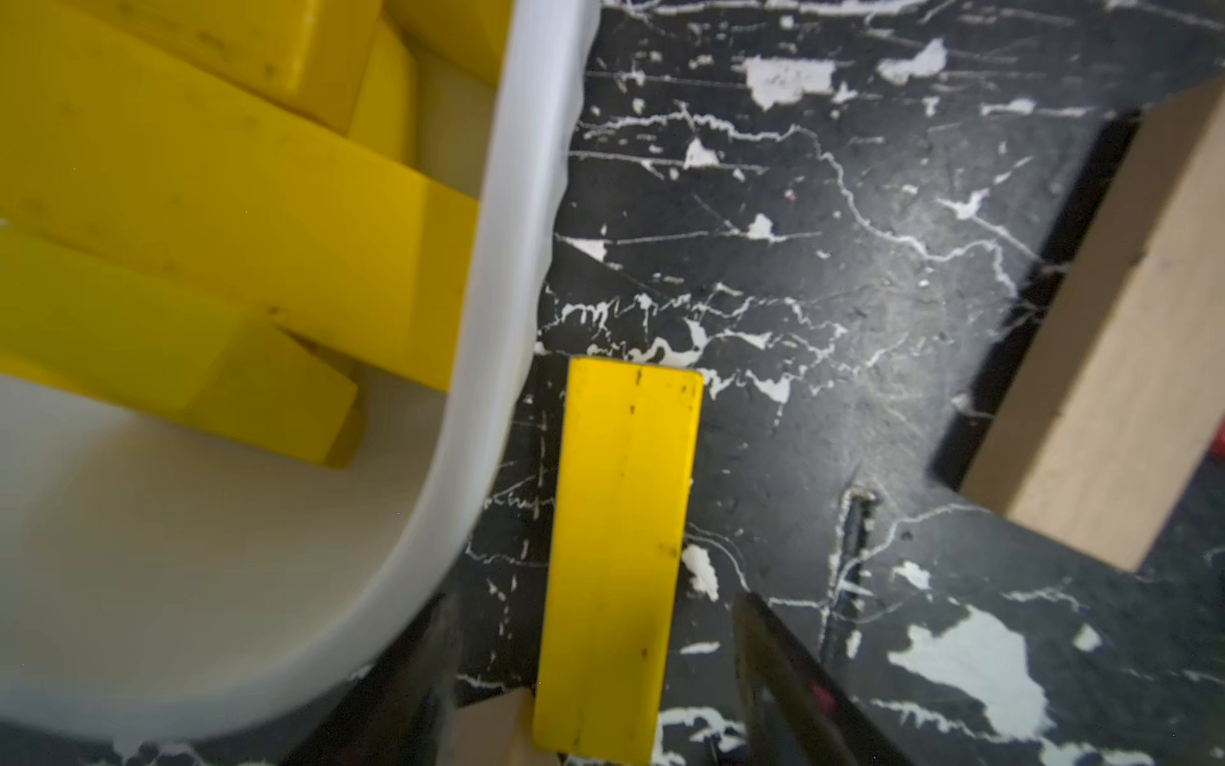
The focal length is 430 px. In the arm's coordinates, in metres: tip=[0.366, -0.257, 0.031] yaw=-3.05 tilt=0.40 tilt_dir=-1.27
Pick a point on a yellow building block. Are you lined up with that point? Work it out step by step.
Yellow building block: at (623, 544)
Where the gripper would land: (601, 606)
Gap right in the image ≈ 0.005 m
Gap up in the image ≈ 0.014 m
Image right, in the arm's axes = (cos(yaw), sin(yaw)) = (cos(-3.05), sin(-3.05)) = (-0.996, -0.091)
Image up, in the arm's axes = (-sin(yaw), cos(yaw)) = (0.091, -0.996)
Move = gap right × image right + gap up × image up = 0.005 × (-0.996, -0.091) + 0.014 × (0.091, -0.996) = (-0.004, -0.014) m
Goal = tip + move = (0.366, -0.257) + (-0.004, -0.014) = (0.362, -0.271) m
Distance to move = √((-0.004)² + (-0.014)²) = 0.015 m
Lined up (within 0.02 m)? 0.015 < 0.02, so yes
